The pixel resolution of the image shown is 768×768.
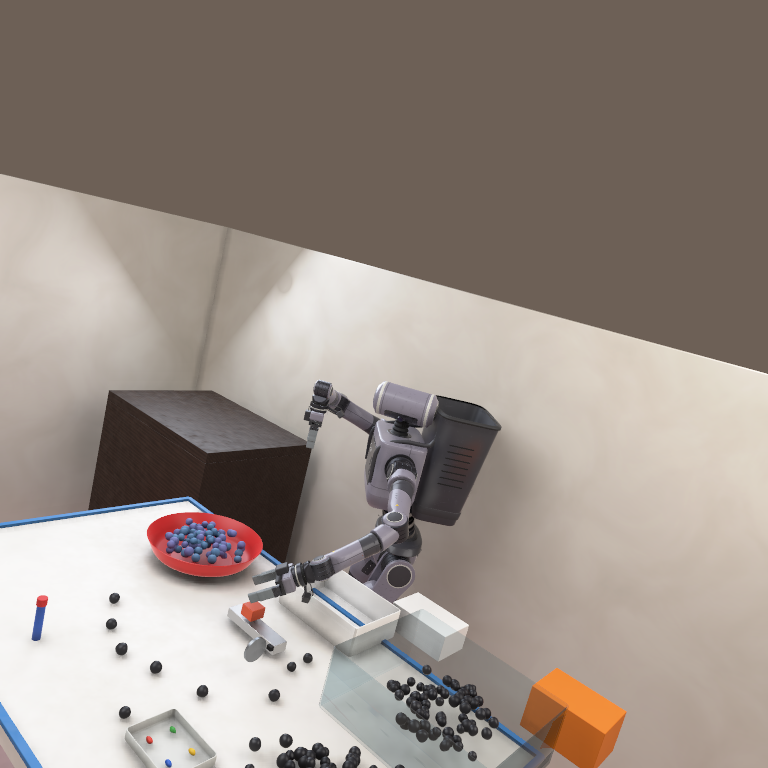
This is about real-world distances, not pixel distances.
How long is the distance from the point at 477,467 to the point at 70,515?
1.502m

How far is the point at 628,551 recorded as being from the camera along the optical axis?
2.512 metres

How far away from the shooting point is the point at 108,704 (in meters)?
1.595

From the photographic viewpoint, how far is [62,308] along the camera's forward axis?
11.418 ft

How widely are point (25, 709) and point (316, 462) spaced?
6.967 feet

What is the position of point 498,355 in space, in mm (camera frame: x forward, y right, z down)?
(2873, 493, -123)

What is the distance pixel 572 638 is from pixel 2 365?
2.966m

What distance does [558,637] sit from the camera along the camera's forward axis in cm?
268.6

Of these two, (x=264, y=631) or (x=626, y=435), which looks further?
(x=626, y=435)

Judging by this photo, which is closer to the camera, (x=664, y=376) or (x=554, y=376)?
(x=664, y=376)

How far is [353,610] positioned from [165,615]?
2.034ft

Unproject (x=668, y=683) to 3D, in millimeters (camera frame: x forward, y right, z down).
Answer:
(2416, 1031, 1085)

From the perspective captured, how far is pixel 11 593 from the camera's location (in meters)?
1.912

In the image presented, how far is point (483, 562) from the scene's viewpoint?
2.910 metres

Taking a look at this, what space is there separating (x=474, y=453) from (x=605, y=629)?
0.855 m

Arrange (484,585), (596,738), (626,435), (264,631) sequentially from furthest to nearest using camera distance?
(484,585) → (626,435) → (264,631) → (596,738)

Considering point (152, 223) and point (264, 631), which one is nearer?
point (264, 631)

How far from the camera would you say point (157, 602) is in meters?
2.044

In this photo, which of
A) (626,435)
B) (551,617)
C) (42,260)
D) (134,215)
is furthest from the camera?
(134,215)

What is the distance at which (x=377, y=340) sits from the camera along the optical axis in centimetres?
330.6

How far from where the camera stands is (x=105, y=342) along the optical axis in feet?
12.188

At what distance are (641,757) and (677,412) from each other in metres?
1.289

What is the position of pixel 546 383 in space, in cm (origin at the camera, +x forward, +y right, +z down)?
(273.0, 66.5, -0.2)
